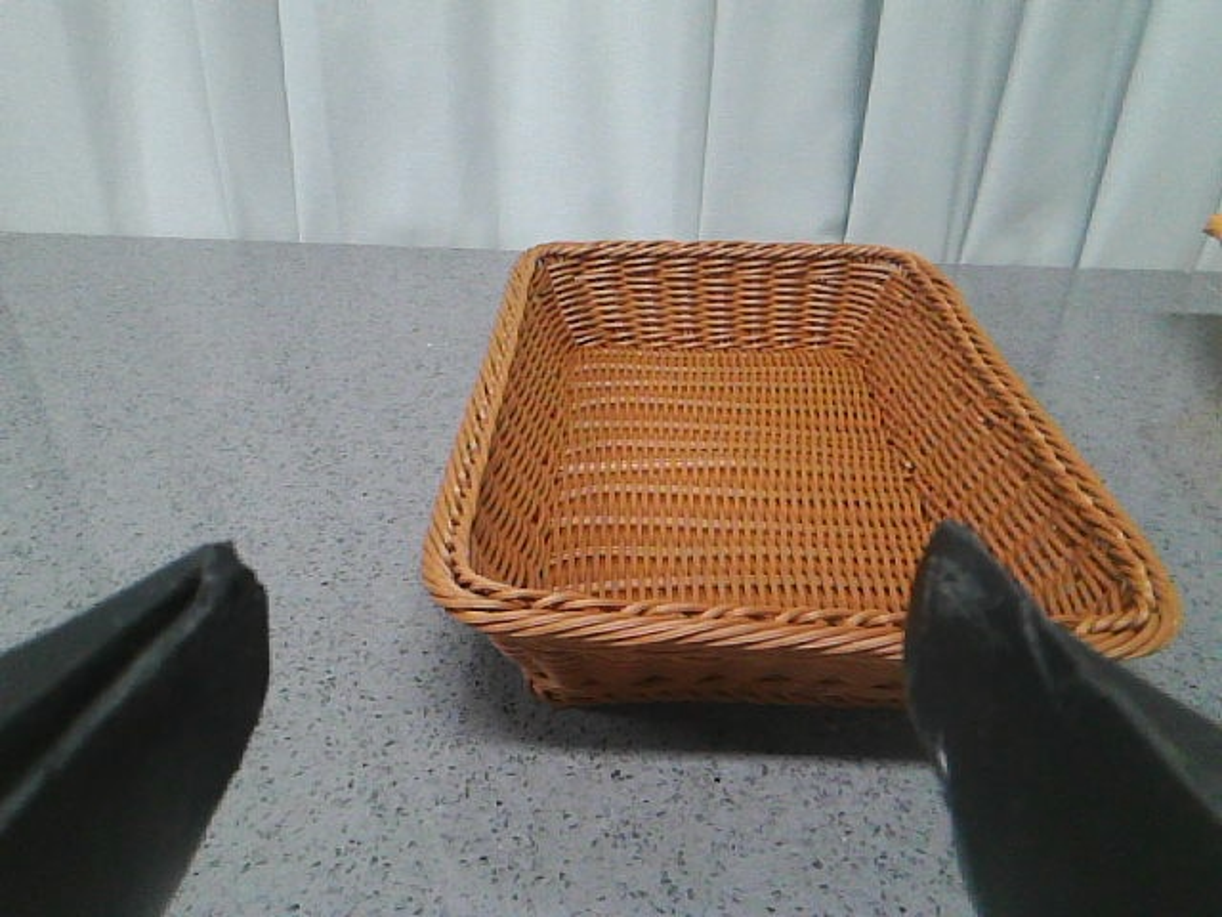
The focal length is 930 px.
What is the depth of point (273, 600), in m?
0.377
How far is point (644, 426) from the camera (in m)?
0.485
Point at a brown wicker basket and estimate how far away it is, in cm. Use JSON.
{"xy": [487, 430], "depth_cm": 37.2}
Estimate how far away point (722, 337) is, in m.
0.569
